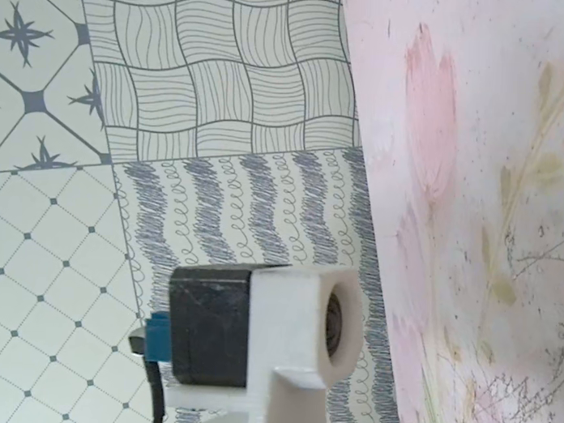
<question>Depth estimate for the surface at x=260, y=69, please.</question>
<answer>The distance between the lens and the surface at x=260, y=69 is 658 millimetres.</answer>
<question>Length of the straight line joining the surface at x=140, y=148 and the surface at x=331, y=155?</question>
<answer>distance from the surface at x=140, y=148 to the surface at x=331, y=155 is roughly 194 millimetres</answer>
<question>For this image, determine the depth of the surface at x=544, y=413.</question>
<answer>The picture puts the surface at x=544, y=413 at a depth of 231 millimetres.</answer>
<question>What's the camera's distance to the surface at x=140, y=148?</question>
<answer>The surface at x=140, y=148 has a depth from the camera of 650 millimetres.</answer>
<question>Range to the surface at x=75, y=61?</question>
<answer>The estimated depth of the surface at x=75, y=61 from the camera is 654 millimetres.</answer>
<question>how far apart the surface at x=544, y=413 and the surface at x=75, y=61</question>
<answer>The distance of the surface at x=544, y=413 from the surface at x=75, y=61 is about 567 millimetres.</answer>
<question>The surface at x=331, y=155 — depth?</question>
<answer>The surface at x=331, y=155 lies at roughly 656 millimetres from the camera.</answer>
